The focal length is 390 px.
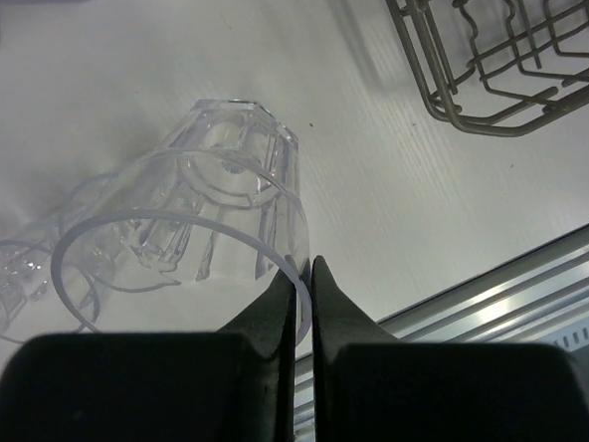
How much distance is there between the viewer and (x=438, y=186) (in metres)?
0.336

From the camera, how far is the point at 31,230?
339 mm

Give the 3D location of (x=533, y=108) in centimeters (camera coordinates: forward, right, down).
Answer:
(31.0, 19.7, -9.3)

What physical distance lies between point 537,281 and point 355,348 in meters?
0.423

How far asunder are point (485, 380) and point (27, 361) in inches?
1.54

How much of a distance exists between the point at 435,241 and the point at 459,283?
2.28 inches

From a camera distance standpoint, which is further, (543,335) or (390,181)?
(543,335)

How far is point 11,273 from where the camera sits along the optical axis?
1.162ft

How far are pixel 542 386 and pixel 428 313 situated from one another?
0.387 metres

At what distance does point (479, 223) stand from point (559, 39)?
0.520 ft

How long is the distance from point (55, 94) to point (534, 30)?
0.363 metres

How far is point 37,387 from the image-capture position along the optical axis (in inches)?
1.29

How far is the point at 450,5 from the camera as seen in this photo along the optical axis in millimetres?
276

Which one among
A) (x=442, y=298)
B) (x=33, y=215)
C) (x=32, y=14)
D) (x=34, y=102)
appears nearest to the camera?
(x=32, y=14)

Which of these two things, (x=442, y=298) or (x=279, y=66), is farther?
(x=442, y=298)

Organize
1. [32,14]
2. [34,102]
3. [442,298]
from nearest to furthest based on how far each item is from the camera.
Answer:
1. [32,14]
2. [34,102]
3. [442,298]

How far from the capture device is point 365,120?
12.23 inches

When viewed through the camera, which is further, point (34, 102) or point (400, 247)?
point (400, 247)

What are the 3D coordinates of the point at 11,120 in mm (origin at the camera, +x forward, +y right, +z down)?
(302, -217, -77)

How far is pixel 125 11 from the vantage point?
10.77 inches

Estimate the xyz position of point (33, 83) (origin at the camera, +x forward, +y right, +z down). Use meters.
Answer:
(0.291, -0.194, -0.102)

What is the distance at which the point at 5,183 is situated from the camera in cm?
32.2

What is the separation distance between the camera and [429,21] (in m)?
0.279
